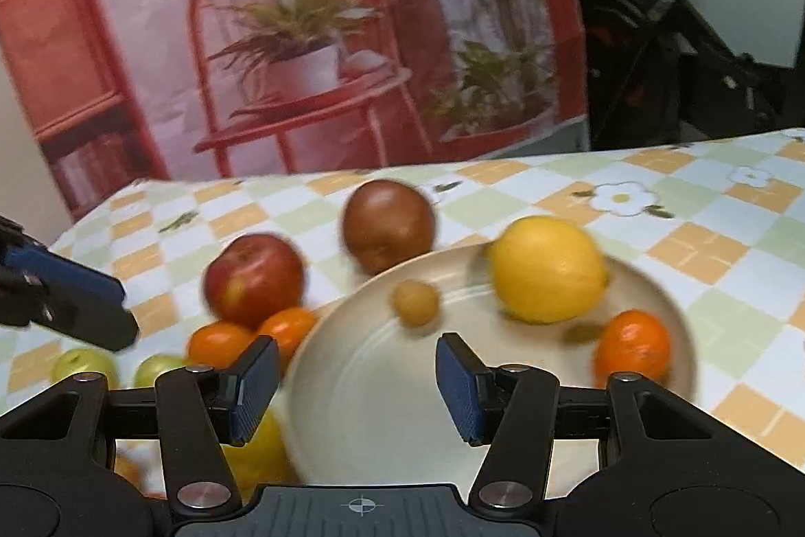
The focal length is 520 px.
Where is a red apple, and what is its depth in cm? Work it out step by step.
Pixel: (255, 279)
Opposite edges: (208, 305), (299, 254)
Size in pixels = √((299 − 208)² + (305 − 254)²) = 104 px
True size ≈ 6.4 cm
Distance from the camera = focal length × true size / size in pixels = 520 × 6.4 / 104 = 32.0 cm
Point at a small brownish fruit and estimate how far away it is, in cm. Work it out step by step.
Pixel: (388, 223)
Opposite edges: (343, 240), (430, 203)
Size in pixels = √((430 − 343)² + (240 − 203)²) = 95 px
True size ≈ 6.1 cm
Distance from the camera = focal length × true size / size in pixels = 520 × 6.1 / 95 = 33.4 cm
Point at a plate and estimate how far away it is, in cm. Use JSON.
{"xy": [362, 415], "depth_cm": 24.1}
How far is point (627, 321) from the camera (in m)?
0.199
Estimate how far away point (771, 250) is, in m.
0.249
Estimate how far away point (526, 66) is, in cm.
111.8
